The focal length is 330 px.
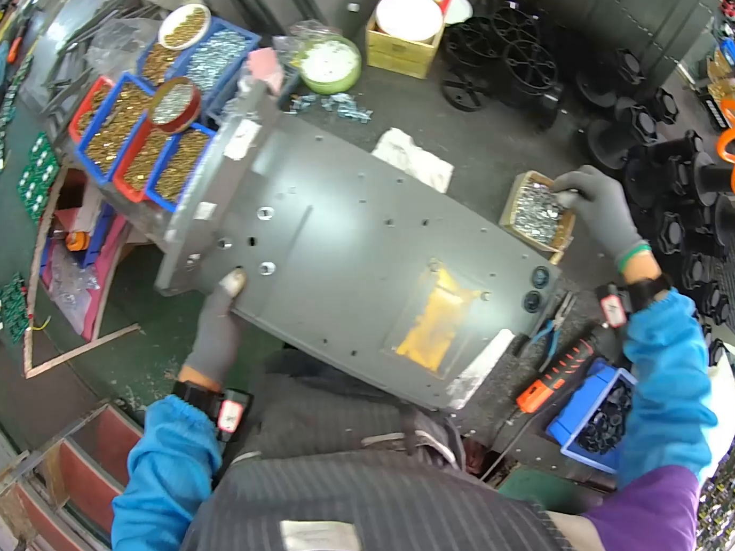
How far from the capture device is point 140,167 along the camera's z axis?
1.575 ft

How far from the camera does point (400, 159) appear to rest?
491 mm

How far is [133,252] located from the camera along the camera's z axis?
1.038m

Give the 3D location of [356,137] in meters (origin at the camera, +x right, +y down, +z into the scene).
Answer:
(-0.021, -0.226, 0.504)

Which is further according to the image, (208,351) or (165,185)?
(165,185)

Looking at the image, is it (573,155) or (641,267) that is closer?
(641,267)

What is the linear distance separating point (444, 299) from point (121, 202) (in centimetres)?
61.0

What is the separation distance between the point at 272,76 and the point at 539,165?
0.494 metres

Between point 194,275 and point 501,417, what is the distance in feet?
1.898

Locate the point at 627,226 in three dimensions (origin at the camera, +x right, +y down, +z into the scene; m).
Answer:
(0.323, -0.062, 0.310)

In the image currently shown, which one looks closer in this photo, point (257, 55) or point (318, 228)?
point (318, 228)

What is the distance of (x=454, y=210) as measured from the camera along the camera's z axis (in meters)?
0.375

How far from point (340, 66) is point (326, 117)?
9.6cm

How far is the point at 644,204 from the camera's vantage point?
1.505ft

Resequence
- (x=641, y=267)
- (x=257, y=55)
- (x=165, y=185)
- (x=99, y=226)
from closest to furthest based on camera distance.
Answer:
(x=641, y=267) → (x=257, y=55) → (x=165, y=185) → (x=99, y=226)

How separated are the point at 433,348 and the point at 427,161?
0.294m

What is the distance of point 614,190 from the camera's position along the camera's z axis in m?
0.315

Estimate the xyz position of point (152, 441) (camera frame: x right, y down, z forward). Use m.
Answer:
(-0.231, 0.173, 0.257)

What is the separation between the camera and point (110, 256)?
90.0 centimetres

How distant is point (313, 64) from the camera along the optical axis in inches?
18.44

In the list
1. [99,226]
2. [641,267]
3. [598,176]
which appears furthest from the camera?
[99,226]

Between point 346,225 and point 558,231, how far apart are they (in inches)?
14.94

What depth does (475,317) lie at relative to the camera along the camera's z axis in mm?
390
